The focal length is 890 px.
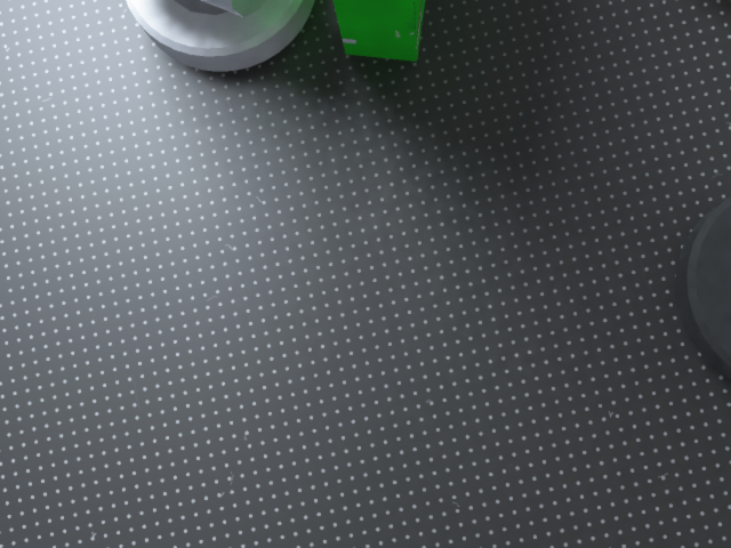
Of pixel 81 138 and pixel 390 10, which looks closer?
pixel 390 10

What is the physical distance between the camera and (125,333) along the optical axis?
59.9 centimetres

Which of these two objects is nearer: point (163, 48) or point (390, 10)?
point (390, 10)

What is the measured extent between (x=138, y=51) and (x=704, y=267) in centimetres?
40.4

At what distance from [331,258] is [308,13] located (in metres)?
0.171

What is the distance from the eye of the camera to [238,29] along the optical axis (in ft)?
1.926

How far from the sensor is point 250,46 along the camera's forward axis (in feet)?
1.929

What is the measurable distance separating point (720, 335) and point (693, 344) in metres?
0.032

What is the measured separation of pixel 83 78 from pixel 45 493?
0.285 metres

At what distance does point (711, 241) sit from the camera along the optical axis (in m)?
0.545

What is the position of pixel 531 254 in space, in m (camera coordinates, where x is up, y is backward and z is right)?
(0.013, -0.587, 0.109)

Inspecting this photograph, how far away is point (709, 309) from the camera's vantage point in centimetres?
54.0

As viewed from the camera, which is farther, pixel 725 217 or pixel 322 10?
pixel 322 10

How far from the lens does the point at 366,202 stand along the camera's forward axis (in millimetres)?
600

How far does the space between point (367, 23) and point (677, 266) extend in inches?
9.88

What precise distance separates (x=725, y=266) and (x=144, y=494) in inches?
15.52

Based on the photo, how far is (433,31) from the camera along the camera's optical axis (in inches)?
24.18

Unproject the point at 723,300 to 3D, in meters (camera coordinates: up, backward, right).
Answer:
(-0.016, -0.540, 0.216)

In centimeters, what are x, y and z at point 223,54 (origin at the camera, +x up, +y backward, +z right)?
(14.5, -58.9, -9.4)

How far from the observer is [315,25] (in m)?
0.621

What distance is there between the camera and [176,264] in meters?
0.603
